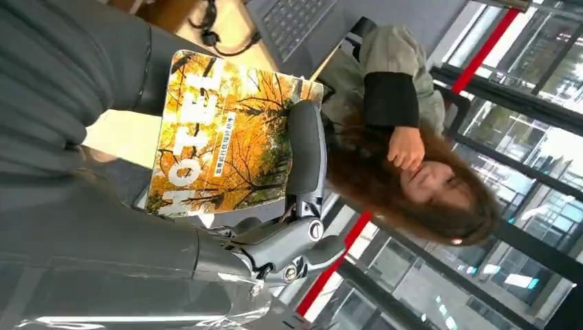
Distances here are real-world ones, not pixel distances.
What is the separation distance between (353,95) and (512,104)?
3155 millimetres

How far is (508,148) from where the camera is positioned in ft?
10.09

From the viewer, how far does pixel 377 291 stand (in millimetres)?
3043

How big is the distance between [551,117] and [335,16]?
11.289 feet

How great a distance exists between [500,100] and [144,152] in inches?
147.64

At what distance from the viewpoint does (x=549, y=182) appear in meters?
2.85

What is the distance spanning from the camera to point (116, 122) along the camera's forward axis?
0.41 m

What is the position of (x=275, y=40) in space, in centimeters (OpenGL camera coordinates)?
(-3.0, 22.5, -52.7)

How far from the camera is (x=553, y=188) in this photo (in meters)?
2.83

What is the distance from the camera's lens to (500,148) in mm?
3108

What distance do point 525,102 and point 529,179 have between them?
80.3 centimetres

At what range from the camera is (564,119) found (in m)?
2.90

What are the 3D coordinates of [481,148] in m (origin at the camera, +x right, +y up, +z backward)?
(2.014, 0.204, -3.145)

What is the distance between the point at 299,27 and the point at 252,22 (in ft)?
0.38

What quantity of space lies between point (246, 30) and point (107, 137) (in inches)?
10.55

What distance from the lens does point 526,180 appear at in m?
2.95

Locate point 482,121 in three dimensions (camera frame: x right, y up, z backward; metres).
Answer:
(2.088, 0.504, -3.236)

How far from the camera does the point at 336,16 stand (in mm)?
627
